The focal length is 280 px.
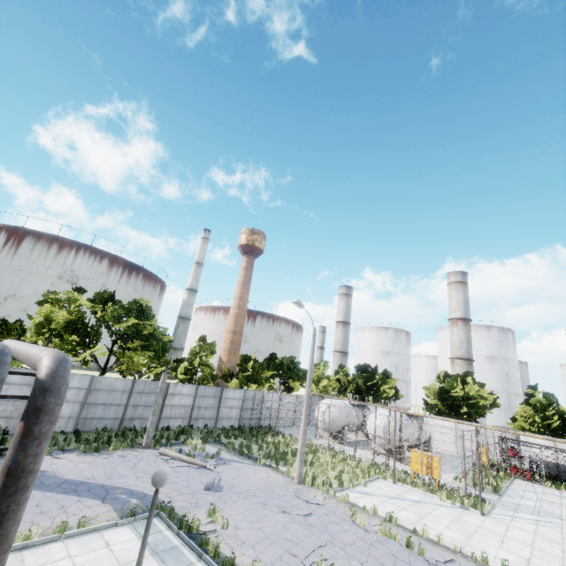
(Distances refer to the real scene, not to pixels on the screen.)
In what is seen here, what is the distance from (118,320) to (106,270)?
64.2 meters

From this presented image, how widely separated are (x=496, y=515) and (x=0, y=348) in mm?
23573

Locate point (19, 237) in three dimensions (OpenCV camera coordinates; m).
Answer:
(-63.39, -10.97, 68.19)

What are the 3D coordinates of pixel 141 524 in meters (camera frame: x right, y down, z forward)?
(-4.93, 8.46, 9.90)

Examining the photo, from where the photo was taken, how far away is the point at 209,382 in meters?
29.8

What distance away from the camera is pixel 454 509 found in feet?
51.7

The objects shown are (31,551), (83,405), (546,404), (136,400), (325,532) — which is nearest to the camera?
(31,551)

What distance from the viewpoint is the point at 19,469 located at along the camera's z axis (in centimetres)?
514

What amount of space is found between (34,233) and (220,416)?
73.2 metres

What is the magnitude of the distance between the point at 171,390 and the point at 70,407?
7.07m

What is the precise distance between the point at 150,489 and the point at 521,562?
610 inches

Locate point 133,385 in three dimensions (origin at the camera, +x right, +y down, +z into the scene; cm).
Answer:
(-1157, 793, 2197)

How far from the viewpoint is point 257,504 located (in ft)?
41.9

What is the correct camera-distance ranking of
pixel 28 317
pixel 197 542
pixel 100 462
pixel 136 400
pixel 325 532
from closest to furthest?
1. pixel 197 542
2. pixel 325 532
3. pixel 100 462
4. pixel 136 400
5. pixel 28 317

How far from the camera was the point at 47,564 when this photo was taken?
749 centimetres

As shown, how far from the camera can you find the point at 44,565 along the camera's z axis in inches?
293

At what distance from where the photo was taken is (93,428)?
19.9 metres

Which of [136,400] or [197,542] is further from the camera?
[136,400]

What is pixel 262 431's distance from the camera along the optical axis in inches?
1105

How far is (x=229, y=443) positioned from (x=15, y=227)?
81.4 m

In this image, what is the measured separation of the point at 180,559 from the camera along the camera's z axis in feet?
27.8

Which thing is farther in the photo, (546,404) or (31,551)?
(546,404)

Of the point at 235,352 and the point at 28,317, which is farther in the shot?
the point at 235,352
